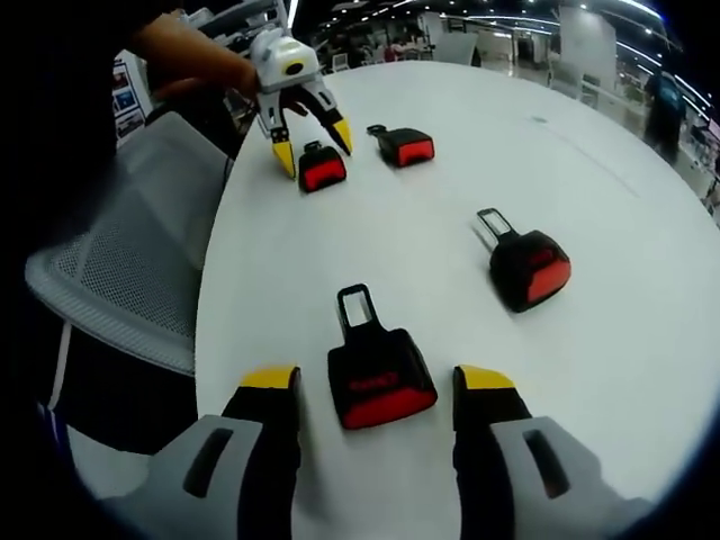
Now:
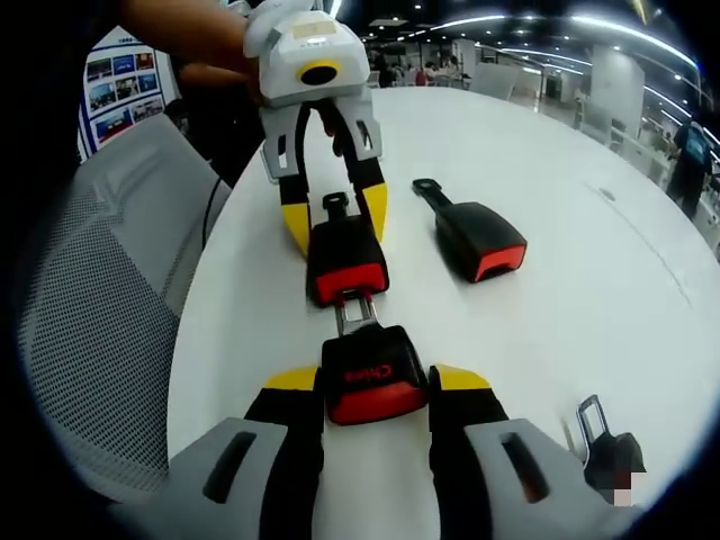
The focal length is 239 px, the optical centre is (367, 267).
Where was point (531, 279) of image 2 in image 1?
[447, 164]
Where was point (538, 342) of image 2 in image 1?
[450, 190]
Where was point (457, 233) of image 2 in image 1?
[388, 143]
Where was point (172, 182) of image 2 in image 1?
[188, 157]
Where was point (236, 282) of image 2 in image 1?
[251, 201]
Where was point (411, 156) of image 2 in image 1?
[368, 115]
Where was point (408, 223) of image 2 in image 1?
[363, 149]
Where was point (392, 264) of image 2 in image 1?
[351, 169]
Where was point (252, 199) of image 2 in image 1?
[252, 161]
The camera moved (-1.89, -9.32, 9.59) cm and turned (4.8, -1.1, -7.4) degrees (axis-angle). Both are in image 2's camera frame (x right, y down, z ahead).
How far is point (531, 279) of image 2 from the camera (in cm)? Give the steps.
Same point in image 1: (447, 164)
Lens distortion: too large to triangulate
Estimated depth ≈ 15.4 cm
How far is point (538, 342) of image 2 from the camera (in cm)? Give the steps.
Same point in image 1: (450, 190)
Lens distortion: too large to triangulate
Estimated depth ≈ 11.9 cm
